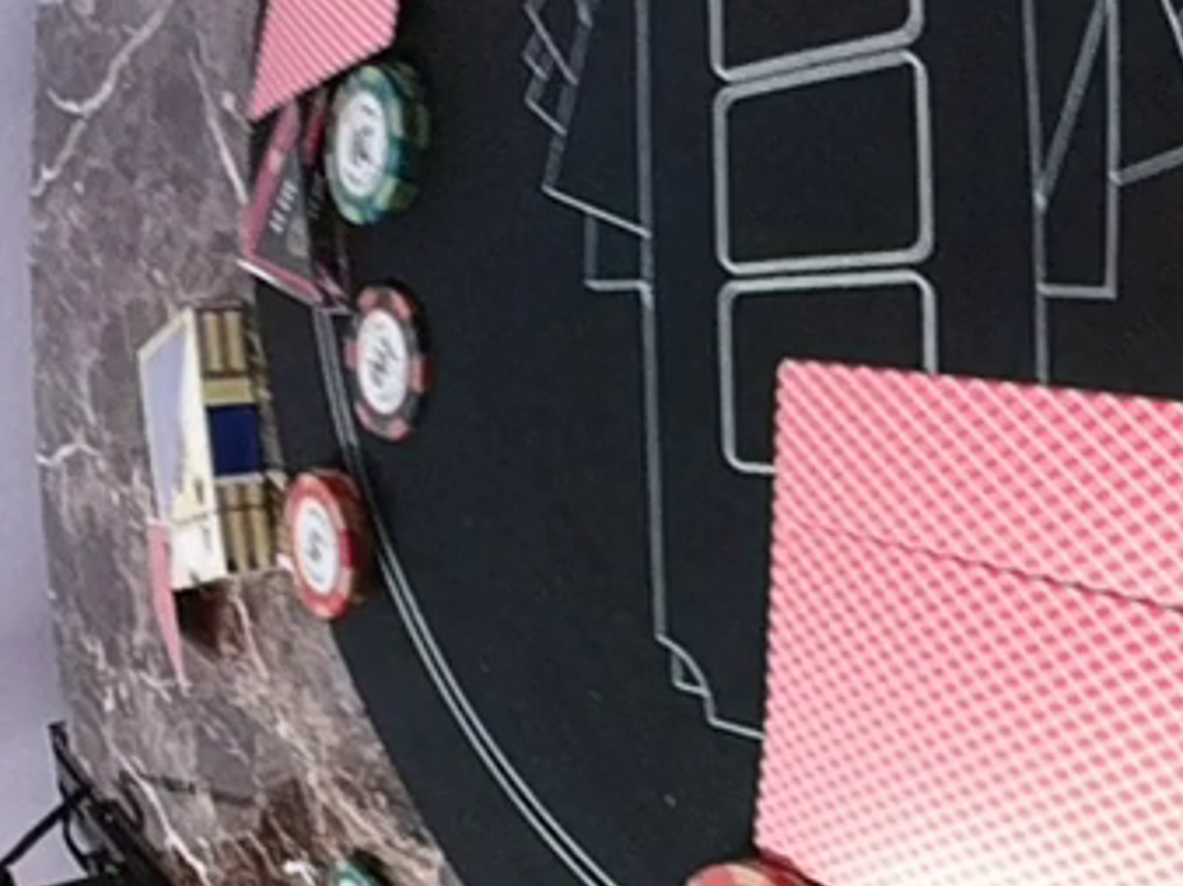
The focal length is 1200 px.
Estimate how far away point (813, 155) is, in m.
0.196
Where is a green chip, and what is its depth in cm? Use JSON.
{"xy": [379, 113], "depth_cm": 27.5}
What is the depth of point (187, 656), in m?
0.462
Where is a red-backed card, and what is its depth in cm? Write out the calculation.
Location: (1118, 495)
Edges: (1010, 567), (1033, 386)
Size in pixels = sqrt((1033 - 1010)^2 + (567 - 386)^2) = 182 px
True size ≈ 2.7 cm
Distance = focal length * true size / size in pixels = 1200 * 2.7 / 182 = 17.8 cm
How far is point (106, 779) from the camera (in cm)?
61.4
